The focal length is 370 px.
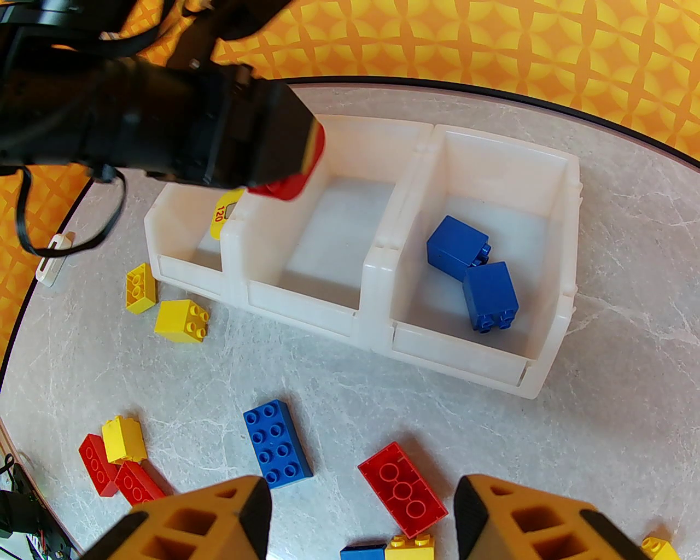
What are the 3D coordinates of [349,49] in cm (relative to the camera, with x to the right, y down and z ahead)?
(-0.6, -35.2, 42.4)

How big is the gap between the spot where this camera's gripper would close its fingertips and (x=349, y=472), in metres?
0.18

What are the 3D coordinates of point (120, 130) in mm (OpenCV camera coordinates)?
(-99, -72, 118)

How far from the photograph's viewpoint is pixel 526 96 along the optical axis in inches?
15.05

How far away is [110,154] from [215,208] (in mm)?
230

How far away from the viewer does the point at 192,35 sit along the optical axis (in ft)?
0.49

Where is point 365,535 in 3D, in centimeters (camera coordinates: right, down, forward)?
(0.9, 17.1, 22.7)

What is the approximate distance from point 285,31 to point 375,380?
490mm

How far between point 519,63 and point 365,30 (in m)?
0.21

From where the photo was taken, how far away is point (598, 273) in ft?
0.87

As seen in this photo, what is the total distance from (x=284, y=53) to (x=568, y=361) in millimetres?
550

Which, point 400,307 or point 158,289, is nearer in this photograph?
point 400,307

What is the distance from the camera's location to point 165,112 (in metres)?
0.13

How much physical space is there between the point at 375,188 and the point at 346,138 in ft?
0.20

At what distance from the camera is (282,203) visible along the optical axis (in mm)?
301

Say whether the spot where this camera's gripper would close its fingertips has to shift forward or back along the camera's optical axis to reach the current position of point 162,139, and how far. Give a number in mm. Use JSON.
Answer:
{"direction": "forward", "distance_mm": 48}

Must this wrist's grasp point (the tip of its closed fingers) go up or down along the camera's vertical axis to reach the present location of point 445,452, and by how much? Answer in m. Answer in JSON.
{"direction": "down", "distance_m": 0.060}

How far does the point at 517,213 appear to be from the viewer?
30.2 cm

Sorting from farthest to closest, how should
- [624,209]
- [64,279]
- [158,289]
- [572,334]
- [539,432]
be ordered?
[64,279]
[158,289]
[624,209]
[572,334]
[539,432]

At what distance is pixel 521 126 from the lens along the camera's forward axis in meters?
0.35

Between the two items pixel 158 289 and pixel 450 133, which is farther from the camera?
pixel 158 289

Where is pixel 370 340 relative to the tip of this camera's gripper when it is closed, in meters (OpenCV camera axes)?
(0.010, -0.022, 0.160)

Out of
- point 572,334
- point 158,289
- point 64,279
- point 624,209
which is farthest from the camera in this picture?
point 64,279

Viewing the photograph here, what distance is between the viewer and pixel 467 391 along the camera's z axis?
10.08 inches

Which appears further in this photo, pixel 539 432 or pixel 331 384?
pixel 331 384

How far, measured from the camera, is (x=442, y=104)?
15.42 inches

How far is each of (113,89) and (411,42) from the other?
0.41 meters
